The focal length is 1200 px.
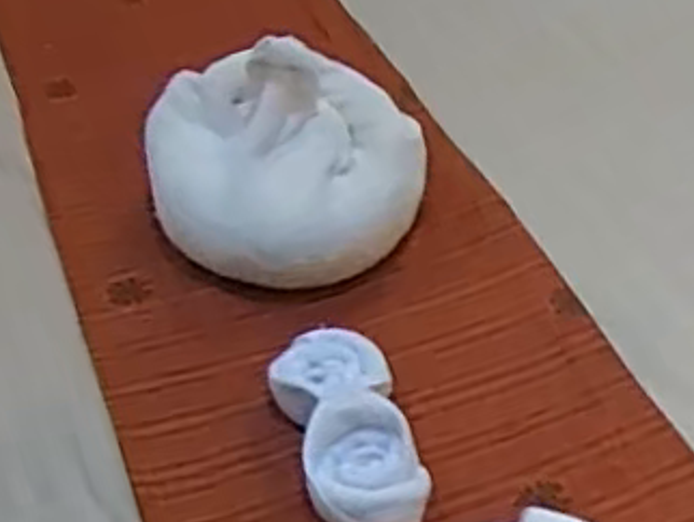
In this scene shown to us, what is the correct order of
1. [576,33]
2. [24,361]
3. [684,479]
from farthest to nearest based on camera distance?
[576,33], [24,361], [684,479]

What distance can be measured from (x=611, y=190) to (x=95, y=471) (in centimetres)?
99.8

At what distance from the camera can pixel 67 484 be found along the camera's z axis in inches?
29.33

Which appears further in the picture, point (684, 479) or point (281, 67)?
point (281, 67)

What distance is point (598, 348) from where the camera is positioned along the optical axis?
80.4 cm

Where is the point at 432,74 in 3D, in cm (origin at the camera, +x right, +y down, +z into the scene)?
(10.3, -22.5, 145.1)

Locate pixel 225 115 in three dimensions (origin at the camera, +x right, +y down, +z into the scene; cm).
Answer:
(-9.0, -10.8, 89.8)

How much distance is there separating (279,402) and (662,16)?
89.7 cm

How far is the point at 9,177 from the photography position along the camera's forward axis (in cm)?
92.8

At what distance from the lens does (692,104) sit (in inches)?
59.77

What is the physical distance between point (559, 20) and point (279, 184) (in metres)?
0.660

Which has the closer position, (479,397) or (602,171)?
(479,397)

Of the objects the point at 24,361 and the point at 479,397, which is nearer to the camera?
the point at 479,397

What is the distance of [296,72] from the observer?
854 millimetres

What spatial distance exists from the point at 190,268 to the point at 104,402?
4.94 inches

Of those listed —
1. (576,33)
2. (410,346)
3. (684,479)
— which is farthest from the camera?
(576,33)

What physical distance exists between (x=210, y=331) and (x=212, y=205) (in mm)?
91

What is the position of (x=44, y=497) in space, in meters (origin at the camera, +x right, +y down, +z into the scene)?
(-0.187, 0.146, 0.747)

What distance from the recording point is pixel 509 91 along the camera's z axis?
1468 millimetres

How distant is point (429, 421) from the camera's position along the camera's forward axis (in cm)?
76.1

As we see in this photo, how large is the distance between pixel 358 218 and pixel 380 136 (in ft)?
0.219

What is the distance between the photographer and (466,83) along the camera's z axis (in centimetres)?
145.5

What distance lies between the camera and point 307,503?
0.714 meters
